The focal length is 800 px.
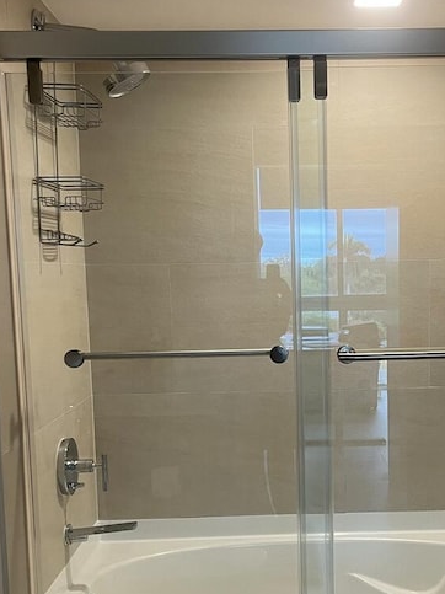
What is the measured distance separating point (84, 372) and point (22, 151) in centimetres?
70

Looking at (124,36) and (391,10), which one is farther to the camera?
(391,10)

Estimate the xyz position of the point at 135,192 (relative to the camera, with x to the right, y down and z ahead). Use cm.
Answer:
(-27, -32, 258)

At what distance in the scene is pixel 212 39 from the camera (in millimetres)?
2232

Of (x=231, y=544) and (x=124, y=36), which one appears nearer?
(x=124, y=36)

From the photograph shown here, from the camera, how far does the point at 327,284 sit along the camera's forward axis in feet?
8.06

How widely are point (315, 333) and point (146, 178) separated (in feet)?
2.35

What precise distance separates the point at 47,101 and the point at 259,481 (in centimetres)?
135

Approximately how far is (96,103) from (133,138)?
5.9 inches

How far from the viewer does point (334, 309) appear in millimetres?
2463

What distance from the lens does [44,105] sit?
236cm

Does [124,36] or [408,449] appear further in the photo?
[408,449]

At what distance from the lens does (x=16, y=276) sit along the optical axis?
2297 millimetres

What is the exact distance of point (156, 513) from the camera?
8.89 feet

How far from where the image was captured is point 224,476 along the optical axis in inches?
106

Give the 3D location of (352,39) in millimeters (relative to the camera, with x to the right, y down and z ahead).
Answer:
(355, -697, 2226)

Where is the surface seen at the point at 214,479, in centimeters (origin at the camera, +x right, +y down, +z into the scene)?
(-3, 62, 271)

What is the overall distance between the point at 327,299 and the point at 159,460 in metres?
0.80

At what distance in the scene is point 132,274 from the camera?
2.61m

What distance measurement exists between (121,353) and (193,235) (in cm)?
45

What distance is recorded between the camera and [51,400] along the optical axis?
8.00 ft
